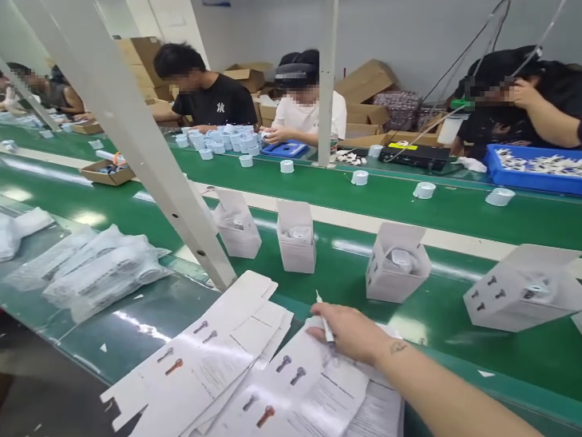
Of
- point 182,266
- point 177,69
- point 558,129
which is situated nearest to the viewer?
point 182,266

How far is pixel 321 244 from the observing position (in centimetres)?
68.9

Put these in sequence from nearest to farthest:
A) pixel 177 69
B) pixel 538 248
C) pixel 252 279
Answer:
pixel 538 248
pixel 252 279
pixel 177 69

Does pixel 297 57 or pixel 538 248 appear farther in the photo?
pixel 297 57

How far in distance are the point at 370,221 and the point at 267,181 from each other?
0.516 metres

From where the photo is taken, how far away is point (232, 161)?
114.6cm

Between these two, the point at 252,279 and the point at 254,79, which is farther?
the point at 254,79

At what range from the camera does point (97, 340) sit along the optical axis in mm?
522

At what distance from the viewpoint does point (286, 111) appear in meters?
1.272

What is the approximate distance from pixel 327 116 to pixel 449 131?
462 millimetres

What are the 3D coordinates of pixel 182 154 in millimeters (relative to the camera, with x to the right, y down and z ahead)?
(-599, -461, 1324)

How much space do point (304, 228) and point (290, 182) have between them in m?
0.576

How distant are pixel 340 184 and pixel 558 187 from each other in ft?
2.195

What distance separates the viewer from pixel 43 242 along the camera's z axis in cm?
80.6

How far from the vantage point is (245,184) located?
113.8 cm

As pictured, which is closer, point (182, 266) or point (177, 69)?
point (182, 266)

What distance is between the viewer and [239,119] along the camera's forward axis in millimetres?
1472

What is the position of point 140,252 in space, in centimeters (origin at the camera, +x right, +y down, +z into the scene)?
(-35.3, 10.4, 59.2)

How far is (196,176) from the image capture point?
4.256ft

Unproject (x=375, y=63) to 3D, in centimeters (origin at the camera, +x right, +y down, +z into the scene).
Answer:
(95.9, -231.9, 267.8)

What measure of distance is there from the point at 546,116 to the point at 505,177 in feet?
1.144

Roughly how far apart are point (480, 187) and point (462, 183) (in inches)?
2.92

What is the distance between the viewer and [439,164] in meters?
0.995
